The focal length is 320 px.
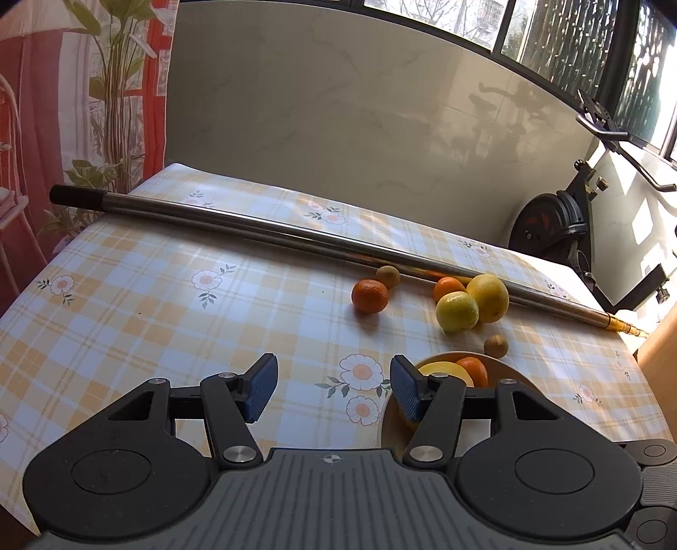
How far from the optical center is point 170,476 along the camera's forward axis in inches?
1.93

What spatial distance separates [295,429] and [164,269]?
8.50 inches

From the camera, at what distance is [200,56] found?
3.561 feet

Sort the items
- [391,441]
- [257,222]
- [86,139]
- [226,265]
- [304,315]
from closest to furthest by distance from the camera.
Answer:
1. [391,441]
2. [304,315]
3. [226,265]
4. [257,222]
5. [86,139]

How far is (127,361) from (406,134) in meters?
1.413

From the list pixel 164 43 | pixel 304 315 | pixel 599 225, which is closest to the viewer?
pixel 304 315

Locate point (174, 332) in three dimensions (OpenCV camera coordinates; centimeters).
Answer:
(-13.8, 4.0, 24.9)

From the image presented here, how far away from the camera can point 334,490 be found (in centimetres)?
5.0

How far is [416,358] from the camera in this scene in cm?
29.5

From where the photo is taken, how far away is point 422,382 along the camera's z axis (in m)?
0.103

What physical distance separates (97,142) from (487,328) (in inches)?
35.69

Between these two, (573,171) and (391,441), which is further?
(573,171)

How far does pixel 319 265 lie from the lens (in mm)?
374

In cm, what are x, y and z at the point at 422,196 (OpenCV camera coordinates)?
(43.9, -44.5, 147.6)

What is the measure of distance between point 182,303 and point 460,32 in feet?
5.428

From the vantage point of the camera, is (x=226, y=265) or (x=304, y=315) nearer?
(x=304, y=315)

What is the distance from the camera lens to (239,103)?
1.242 m

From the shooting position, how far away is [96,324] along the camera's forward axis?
22.7 centimetres

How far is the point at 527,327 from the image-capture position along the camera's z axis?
37.6cm

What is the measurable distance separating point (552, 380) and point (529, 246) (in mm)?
1169

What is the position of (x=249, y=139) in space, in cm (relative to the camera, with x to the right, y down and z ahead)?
(-39.8, -69.4, 135.1)

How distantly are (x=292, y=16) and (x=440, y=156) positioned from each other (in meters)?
0.949

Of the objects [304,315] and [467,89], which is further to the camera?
[467,89]
